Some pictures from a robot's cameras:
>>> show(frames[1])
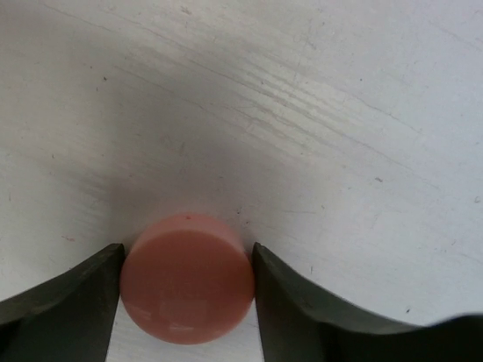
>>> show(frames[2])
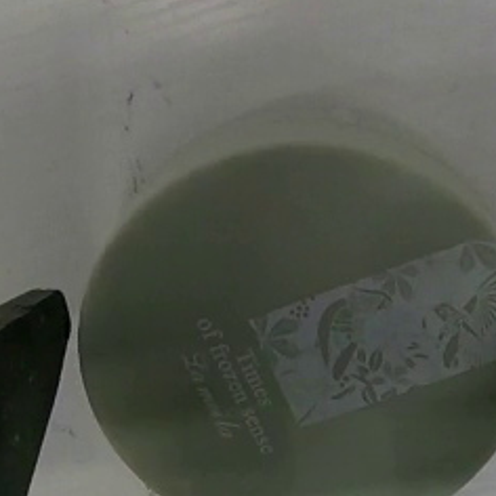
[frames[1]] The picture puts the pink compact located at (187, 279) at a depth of 13 cm.
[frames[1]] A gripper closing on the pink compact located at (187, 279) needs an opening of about 5 cm.
